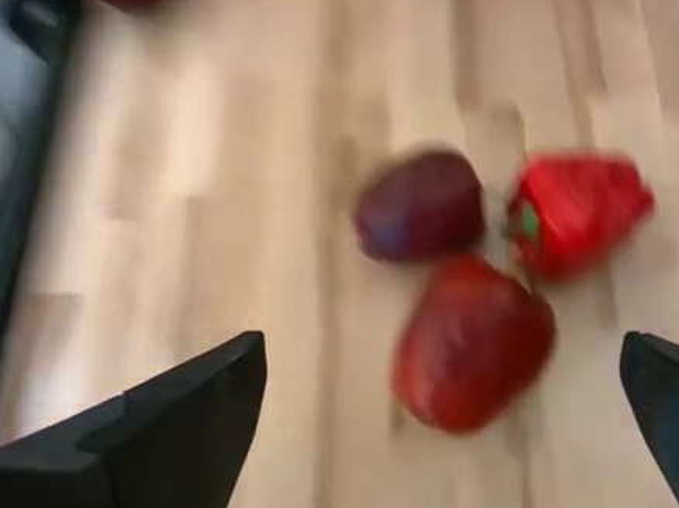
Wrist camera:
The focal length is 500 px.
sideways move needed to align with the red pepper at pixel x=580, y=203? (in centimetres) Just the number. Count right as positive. 7.8
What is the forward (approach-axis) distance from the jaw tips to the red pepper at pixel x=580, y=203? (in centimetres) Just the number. 14.6
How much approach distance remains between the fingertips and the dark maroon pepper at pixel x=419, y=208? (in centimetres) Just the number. 16.1
